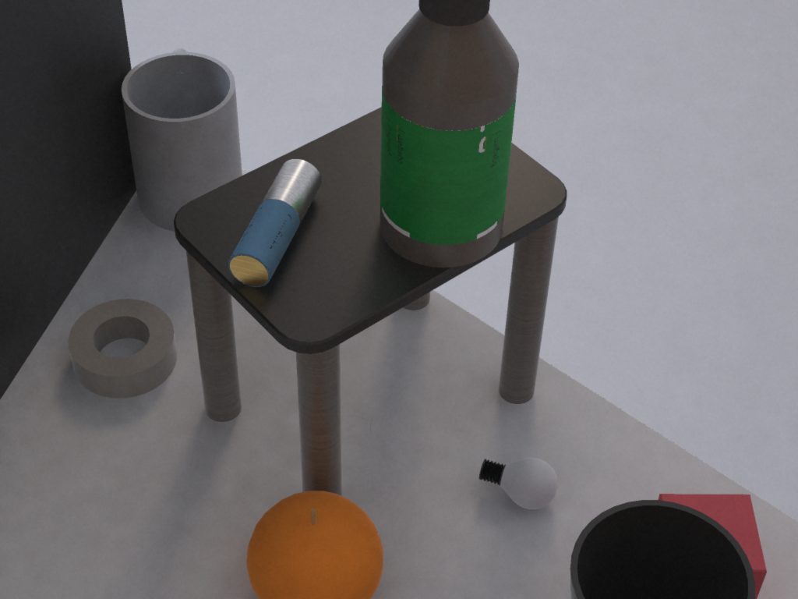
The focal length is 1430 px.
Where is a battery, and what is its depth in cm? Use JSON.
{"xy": [274, 223], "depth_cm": 66.3}
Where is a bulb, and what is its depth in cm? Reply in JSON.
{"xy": [523, 480], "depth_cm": 74.4}
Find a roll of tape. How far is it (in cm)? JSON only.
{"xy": [127, 369], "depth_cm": 79.8}
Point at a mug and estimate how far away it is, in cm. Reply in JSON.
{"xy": [183, 144], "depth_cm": 85.1}
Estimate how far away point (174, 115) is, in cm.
91.5
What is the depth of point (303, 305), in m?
0.655
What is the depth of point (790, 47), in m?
2.246
